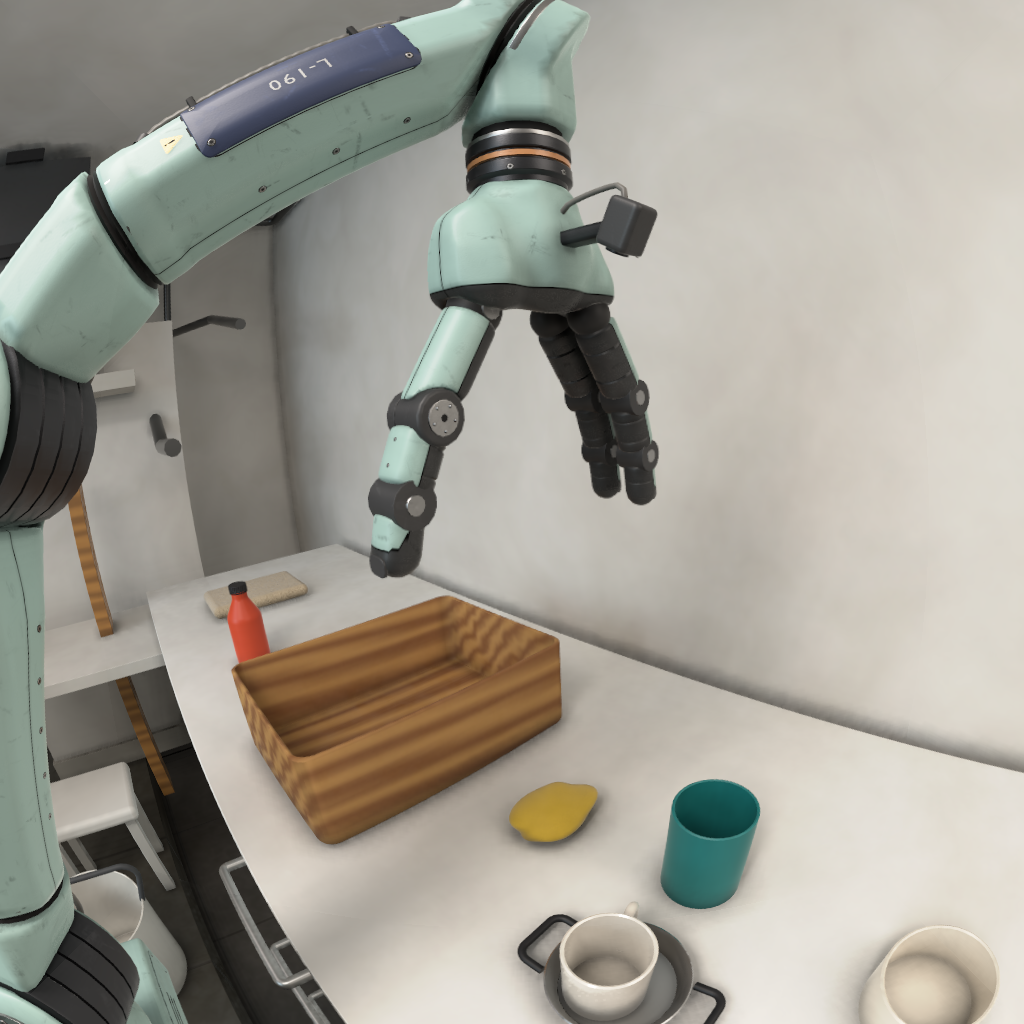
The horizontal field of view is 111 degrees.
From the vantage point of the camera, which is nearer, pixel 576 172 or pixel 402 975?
pixel 402 975

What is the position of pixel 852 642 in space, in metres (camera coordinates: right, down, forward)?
(0.574, 0.220, 0.749)

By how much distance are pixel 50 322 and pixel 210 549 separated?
258.1cm

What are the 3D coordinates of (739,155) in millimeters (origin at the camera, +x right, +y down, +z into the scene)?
(389, -610, 707)

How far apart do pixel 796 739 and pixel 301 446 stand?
2.320 m

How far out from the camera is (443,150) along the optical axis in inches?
49.11

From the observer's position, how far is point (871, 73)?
48.7 cm

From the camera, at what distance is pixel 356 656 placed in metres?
0.972

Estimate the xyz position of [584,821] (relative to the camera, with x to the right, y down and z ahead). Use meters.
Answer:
(0.100, 0.428, 0.644)

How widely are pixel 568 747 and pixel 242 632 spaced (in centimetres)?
77.1

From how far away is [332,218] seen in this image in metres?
1.793

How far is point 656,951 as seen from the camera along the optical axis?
13.72 inches

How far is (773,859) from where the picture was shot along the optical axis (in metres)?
0.516

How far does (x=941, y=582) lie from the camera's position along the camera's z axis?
621 mm

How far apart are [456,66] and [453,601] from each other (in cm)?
98.2

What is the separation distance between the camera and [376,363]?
1.706m

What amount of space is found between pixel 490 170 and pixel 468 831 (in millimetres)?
738

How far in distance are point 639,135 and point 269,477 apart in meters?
2.339

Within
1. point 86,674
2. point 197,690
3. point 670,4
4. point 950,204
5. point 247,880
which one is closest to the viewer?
point 950,204

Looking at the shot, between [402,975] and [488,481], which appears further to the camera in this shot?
[488,481]

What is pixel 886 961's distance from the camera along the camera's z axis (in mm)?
283

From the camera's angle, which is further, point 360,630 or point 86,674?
point 86,674

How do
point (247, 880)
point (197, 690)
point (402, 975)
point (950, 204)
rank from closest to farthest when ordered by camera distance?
1. point (402, 975)
2. point (950, 204)
3. point (197, 690)
4. point (247, 880)
